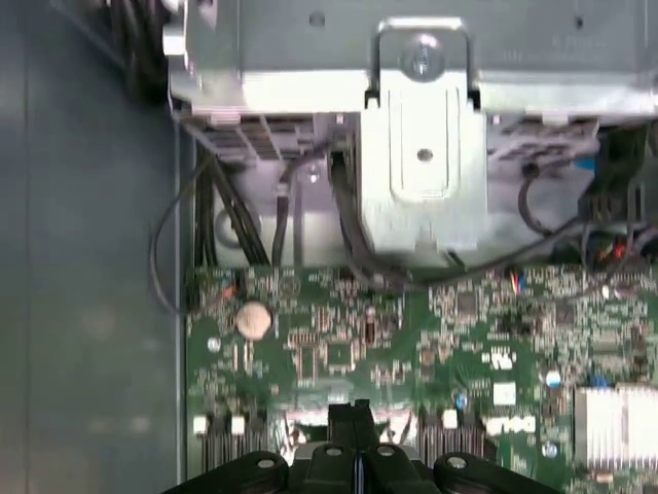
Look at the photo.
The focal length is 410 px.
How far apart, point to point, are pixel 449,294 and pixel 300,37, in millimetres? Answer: 157
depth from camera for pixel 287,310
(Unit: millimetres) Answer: 235
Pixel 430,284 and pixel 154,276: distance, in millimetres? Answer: 143
